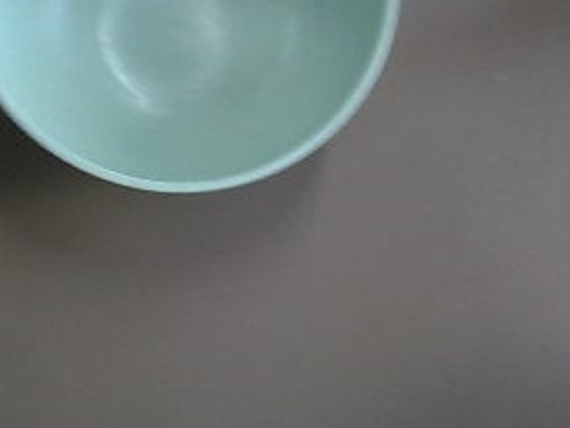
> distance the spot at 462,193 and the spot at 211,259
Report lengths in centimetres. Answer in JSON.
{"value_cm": 9.7}
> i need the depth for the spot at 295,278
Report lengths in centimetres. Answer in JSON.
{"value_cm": 35.2}
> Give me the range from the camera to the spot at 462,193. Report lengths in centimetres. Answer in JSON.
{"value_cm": 36.5}
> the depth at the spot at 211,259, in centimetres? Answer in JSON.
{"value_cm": 34.8}
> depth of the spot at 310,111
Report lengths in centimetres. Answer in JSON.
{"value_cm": 31.6}
